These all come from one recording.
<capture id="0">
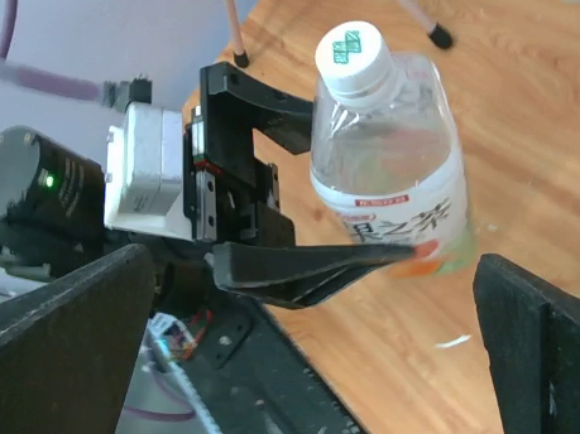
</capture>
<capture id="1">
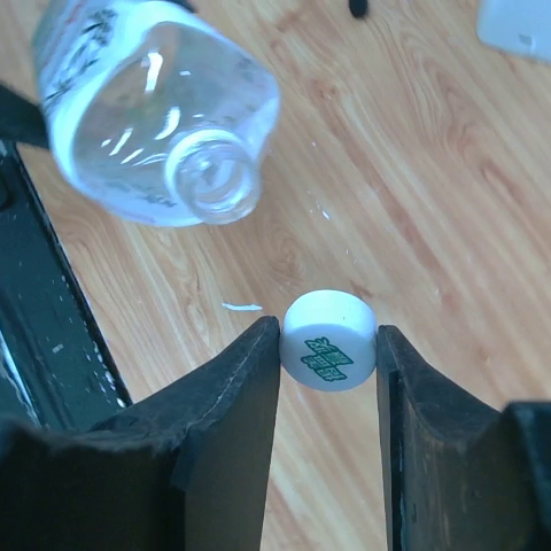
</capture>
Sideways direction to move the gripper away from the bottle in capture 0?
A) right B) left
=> B) left
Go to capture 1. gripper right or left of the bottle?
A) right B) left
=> A) right
